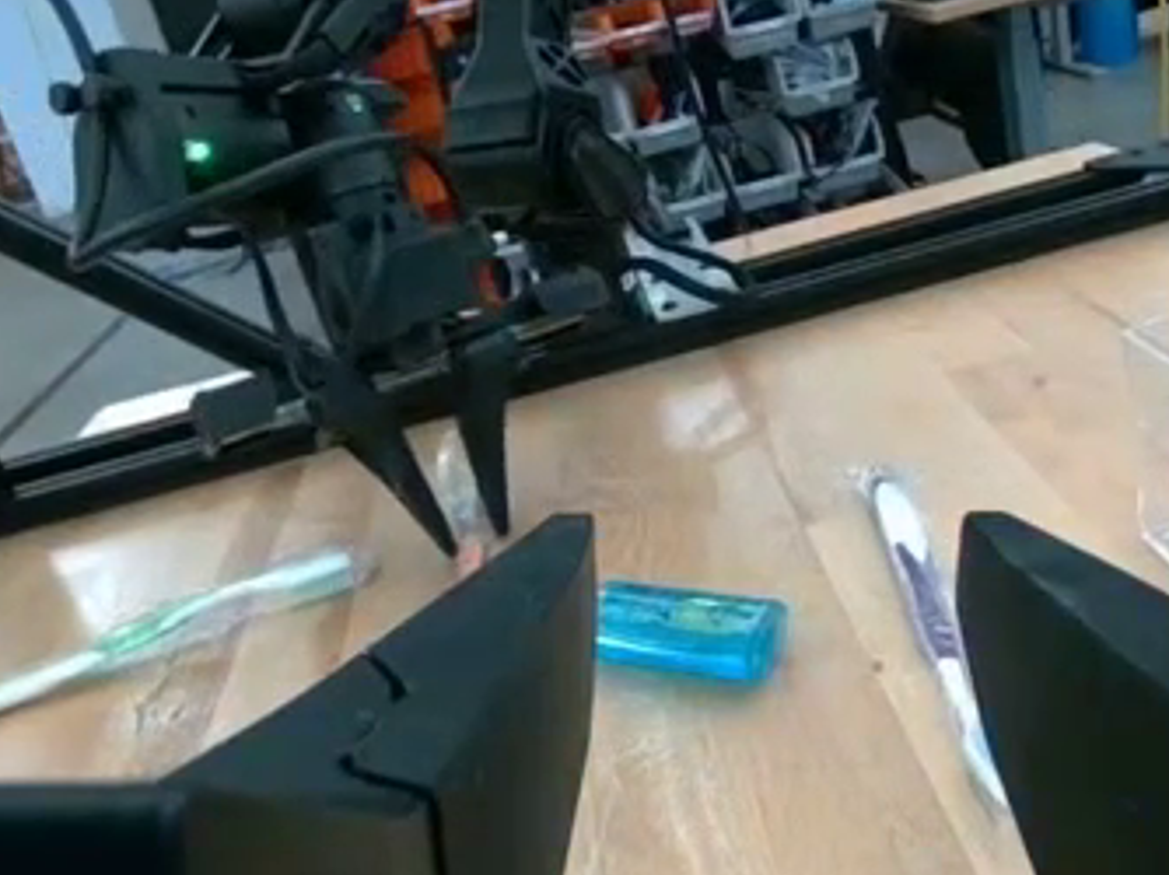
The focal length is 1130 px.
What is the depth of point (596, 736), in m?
0.362
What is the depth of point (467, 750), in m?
0.063
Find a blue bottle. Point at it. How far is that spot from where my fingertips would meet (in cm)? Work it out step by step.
Where the fingertips would meet: at (776, 556), depth ≈ 10.9 cm
Blue bottle: at (747, 673), depth ≈ 35.7 cm
Forward = object depth − fingertip depth = 35.7 − 10.9 = 24.8 cm
Right of the fingertips ≈ 1.5 cm
Down from the fingertips ≈ 8.0 cm
Straight-line distance = √(forward² + right² + down²) = √(24.8² + 1.5² + 8.0²) = 26.1 cm
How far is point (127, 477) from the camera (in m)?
0.625
